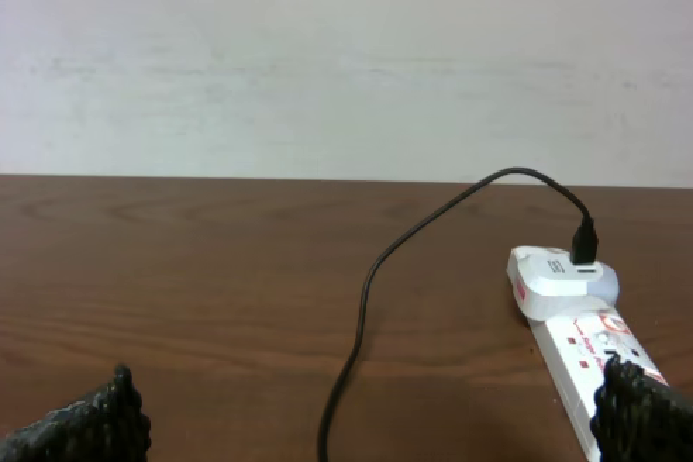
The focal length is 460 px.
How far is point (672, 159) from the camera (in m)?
0.588
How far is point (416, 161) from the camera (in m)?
0.603
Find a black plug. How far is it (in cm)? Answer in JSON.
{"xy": [583, 252], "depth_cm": 33.4}
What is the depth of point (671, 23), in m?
0.505
